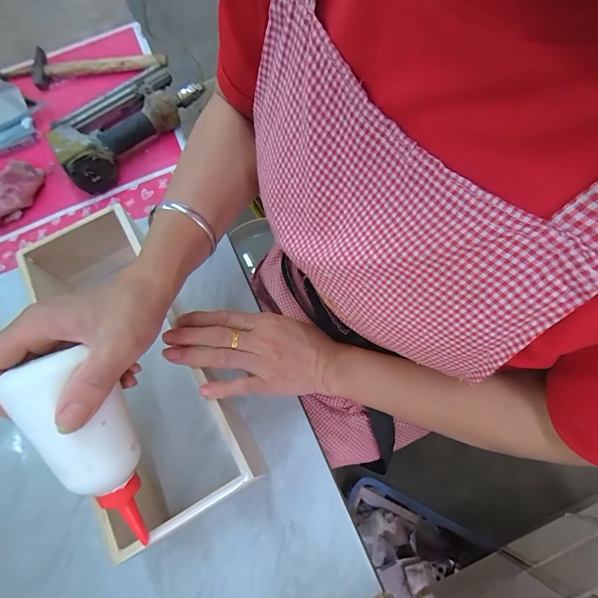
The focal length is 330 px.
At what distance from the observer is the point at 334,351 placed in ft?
1.109

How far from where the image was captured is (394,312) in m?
0.208

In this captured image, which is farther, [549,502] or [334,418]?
[549,502]

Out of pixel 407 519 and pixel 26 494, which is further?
pixel 407 519

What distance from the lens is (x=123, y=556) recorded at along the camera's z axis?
24.7 centimetres

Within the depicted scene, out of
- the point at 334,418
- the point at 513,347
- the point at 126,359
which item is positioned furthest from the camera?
the point at 334,418

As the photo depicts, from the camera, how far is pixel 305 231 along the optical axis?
24.6 centimetres

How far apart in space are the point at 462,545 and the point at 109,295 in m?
1.053

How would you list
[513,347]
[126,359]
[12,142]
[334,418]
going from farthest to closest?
1. [12,142]
2. [334,418]
3. [126,359]
4. [513,347]

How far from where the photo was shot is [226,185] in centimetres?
32.3

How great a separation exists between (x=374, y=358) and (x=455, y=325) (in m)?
0.145

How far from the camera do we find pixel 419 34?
0.151 m

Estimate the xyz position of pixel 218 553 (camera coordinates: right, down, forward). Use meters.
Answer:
(-0.080, 0.254, 0.312)

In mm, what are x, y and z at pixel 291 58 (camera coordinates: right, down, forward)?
(-4, -140, 210)

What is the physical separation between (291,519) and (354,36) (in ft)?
1.264

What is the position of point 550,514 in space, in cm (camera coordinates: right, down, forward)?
(65.5, 56.3, 80.3)

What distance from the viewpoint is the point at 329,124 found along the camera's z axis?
206 mm

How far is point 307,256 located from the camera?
0.241m

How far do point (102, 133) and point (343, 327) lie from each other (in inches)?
19.32

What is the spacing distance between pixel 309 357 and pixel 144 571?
269 mm

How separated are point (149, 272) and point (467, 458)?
1.074 m

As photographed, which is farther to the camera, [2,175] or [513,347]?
[2,175]

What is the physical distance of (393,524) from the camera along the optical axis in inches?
33.37
